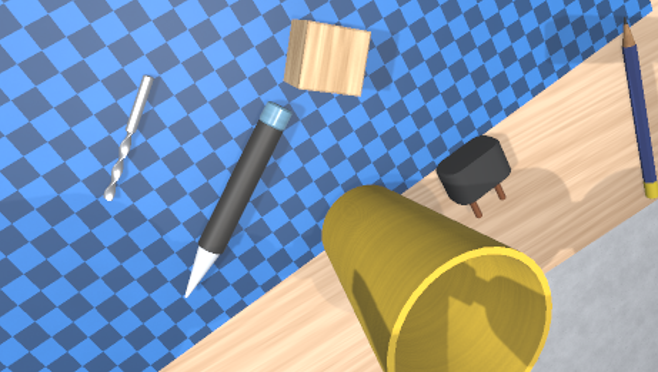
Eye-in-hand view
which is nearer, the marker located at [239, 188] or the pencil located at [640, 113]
The marker
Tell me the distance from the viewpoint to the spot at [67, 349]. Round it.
Roughly 0.27 m
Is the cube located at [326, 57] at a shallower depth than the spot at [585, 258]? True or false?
True
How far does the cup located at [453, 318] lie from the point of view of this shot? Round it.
Roughly 0.26 m
